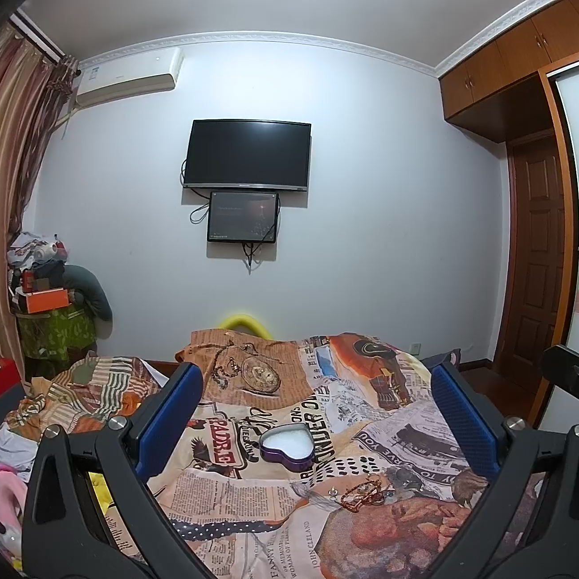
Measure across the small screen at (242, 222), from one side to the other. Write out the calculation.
Actual size ≈ 30.0 cm
Edge pixels: (242, 244), (244, 191)
Apparent size = √((244 − 242)² + (244 − 191)²) = 53 px
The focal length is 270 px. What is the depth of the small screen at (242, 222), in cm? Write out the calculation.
Depth = focal length × actual size ÷ apparent size = 270 × 30.0 ÷ 53 = 152.8 cm
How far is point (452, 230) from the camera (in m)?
1.833
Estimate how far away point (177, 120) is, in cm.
134.1
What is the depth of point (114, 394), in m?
0.763
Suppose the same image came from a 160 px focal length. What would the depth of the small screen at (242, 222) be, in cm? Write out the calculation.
Depth = focal length × actual size ÷ apparent size = 160 × 30.0 ÷ 53 = 90.6 cm
